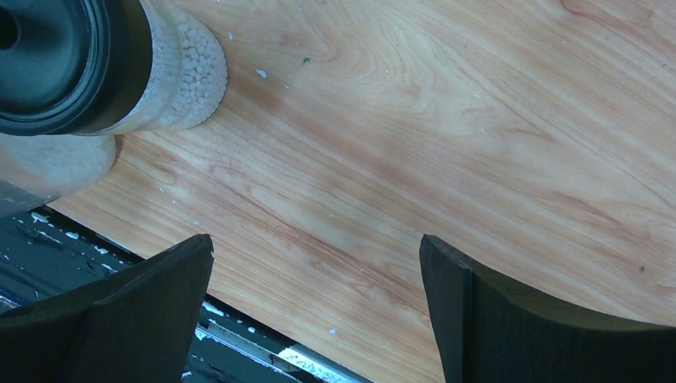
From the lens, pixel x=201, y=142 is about 8.7 in away.
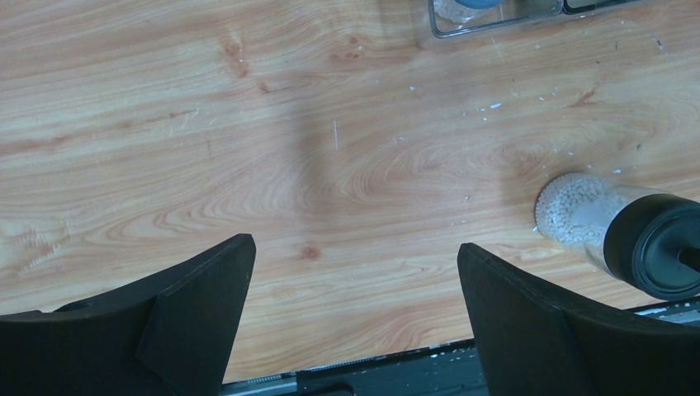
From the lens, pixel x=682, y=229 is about 7.9 in away.
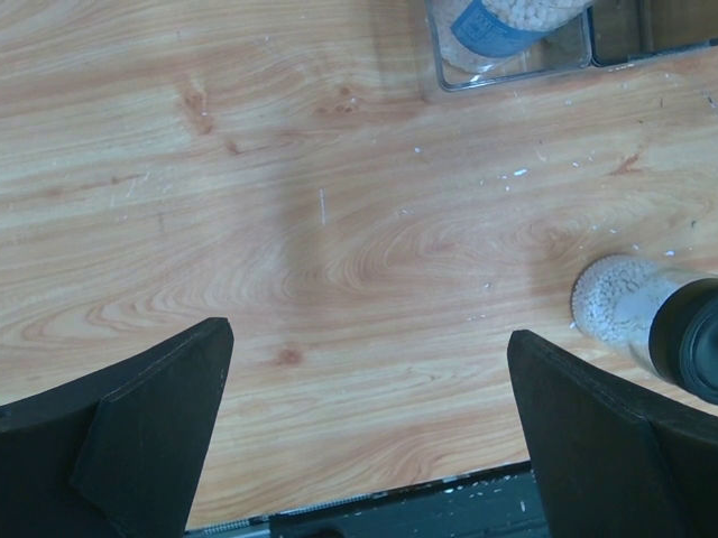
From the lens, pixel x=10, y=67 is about 11.4 in away.
